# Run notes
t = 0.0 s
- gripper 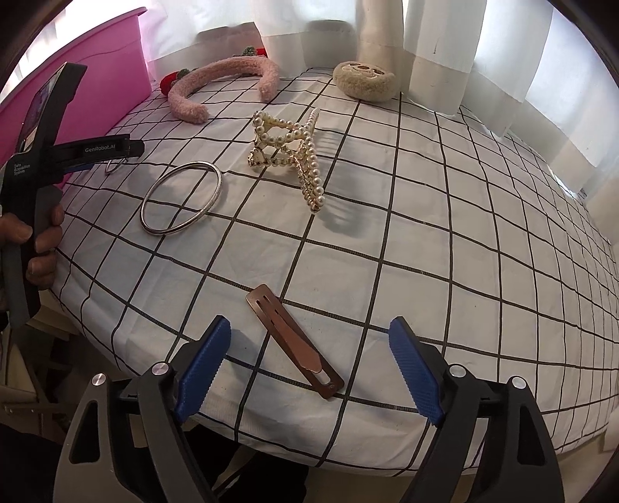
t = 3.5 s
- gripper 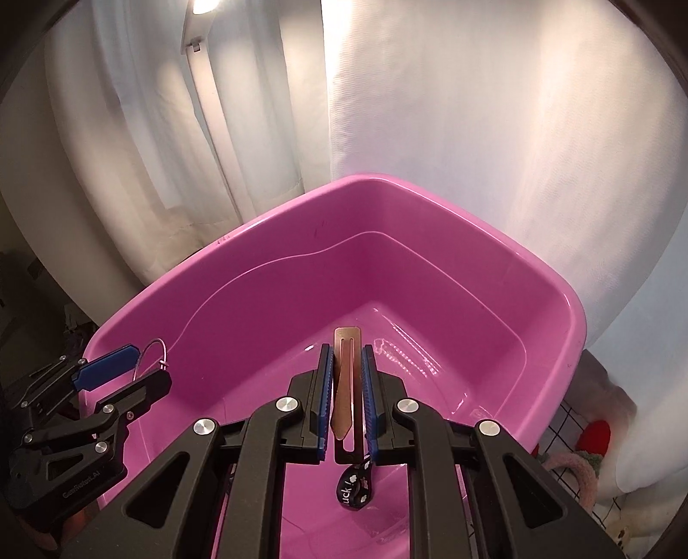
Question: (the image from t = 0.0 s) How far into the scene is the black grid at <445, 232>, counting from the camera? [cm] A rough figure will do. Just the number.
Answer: 14

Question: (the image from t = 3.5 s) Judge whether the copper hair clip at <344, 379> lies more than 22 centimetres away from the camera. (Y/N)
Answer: N

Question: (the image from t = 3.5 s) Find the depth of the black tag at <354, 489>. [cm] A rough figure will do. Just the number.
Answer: 21

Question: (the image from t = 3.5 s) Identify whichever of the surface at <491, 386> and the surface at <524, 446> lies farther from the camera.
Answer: surface at <491, 386>

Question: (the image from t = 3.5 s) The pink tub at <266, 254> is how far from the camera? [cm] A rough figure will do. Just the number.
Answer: 23

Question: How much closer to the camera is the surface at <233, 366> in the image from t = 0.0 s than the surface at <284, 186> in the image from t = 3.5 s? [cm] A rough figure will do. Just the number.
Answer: 36

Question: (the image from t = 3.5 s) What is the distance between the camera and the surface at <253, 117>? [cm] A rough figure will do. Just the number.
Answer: 33

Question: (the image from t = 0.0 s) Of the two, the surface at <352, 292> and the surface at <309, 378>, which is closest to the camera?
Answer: surface at <309, 378>

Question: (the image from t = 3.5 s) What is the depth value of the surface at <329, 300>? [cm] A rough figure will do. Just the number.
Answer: 32

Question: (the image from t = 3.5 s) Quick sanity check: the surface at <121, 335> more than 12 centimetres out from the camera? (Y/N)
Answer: Y

